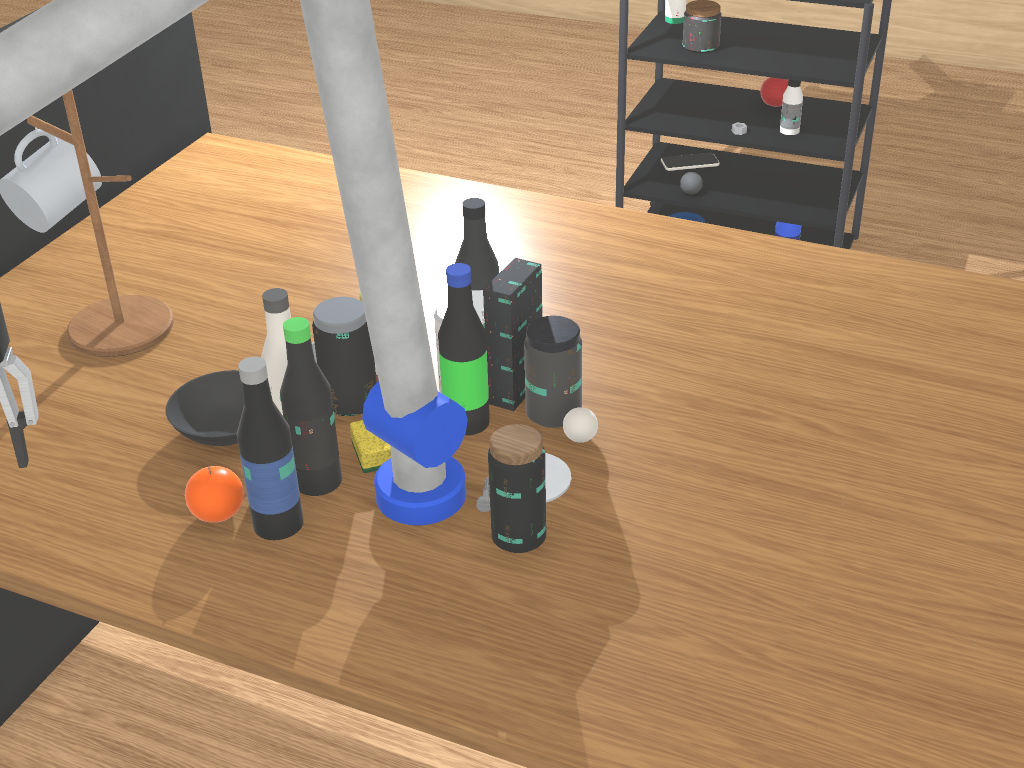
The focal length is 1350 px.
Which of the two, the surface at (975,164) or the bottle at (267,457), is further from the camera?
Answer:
the surface at (975,164)
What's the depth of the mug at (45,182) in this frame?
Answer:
185 centimetres
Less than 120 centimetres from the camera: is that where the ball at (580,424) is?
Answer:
no
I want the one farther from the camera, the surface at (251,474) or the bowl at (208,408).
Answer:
the bowl at (208,408)
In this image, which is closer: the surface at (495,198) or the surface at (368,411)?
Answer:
the surface at (368,411)
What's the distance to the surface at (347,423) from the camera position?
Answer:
178 centimetres
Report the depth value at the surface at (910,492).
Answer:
163 centimetres
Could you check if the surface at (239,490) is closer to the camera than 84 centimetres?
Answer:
no
